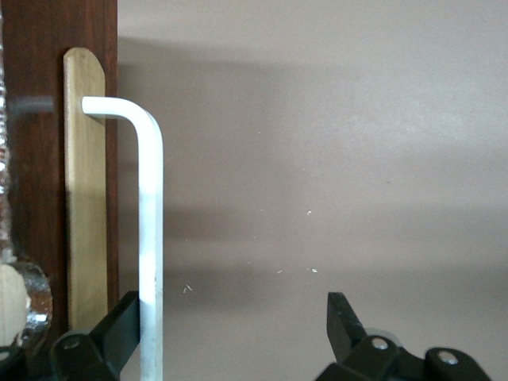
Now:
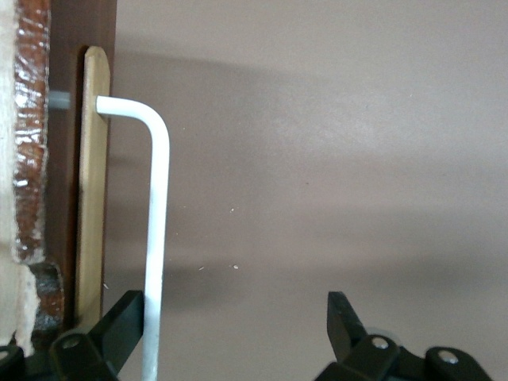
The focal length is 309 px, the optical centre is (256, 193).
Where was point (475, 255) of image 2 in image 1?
out of view
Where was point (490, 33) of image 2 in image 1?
out of view
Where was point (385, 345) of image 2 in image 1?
on the gripper
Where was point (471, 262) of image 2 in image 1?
out of view
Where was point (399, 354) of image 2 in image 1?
on the gripper
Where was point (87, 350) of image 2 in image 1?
on the gripper
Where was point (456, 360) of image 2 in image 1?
on the gripper
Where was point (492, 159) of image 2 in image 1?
out of view
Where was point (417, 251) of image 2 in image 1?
out of view
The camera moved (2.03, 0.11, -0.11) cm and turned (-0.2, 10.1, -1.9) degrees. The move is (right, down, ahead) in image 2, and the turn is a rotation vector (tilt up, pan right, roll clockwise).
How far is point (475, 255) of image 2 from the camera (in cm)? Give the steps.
Same point in image 1: out of view, so can't triangulate
Estimated depth ≈ 33.1 cm
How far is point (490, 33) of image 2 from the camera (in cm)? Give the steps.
Same point in image 1: out of view, so can't triangulate
Estimated depth ≈ 31.7 cm
